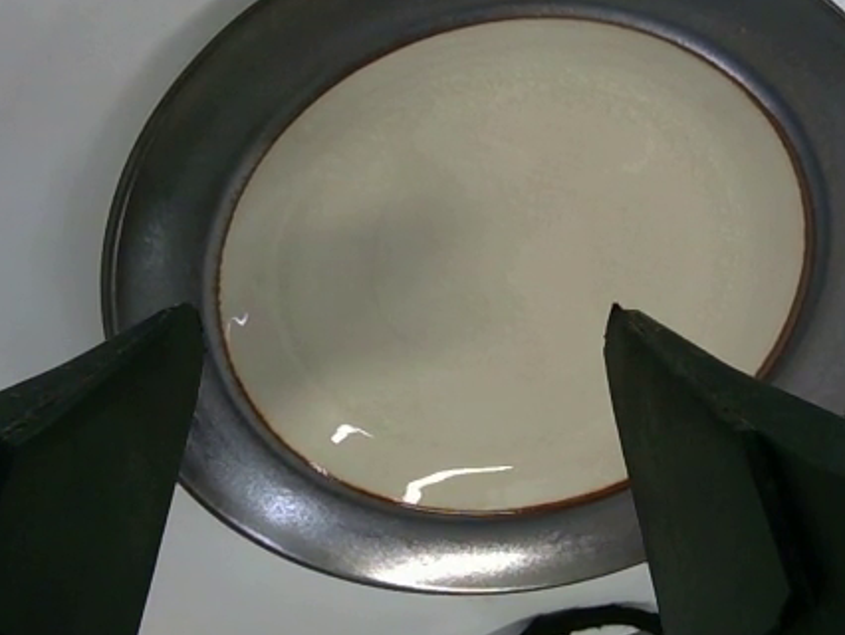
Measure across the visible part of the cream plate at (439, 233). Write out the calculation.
True span ≈ 16.6 cm
Opposite edges: (284, 439), (731, 79)
Span in the image = sqrt((731 - 284)^2 + (439 - 79)^2) = 574 px
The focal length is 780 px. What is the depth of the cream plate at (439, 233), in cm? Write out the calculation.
Distance = focal length * true span / span in the image = 780 * 16.6 / 574 = 22.6 cm
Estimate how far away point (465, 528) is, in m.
0.26
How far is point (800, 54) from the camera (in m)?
0.18
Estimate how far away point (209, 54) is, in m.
0.17
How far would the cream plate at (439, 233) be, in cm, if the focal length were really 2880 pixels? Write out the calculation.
Distance = focal length * true span / span in the image = 2880 * 16.6 / 574 = 83.3 cm
